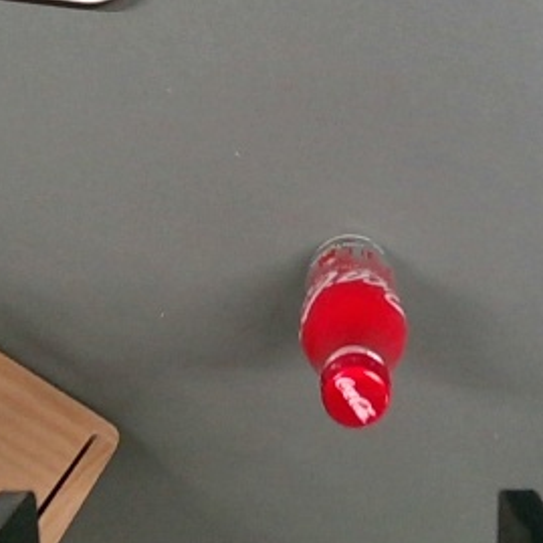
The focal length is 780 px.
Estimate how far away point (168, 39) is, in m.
0.455
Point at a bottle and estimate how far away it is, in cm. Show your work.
Position in the image: (350, 319)
Edges: (301, 345), (404, 316)
Size in pixels = √((404 − 301)² + (345 − 316)²) = 107 px
Physical size ≈ 5.1 cm
Depth = focal length × physical size / size in pixels = 780 × 5.1 / 107 = 37.2 cm
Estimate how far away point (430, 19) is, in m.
0.451
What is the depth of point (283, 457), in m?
0.512
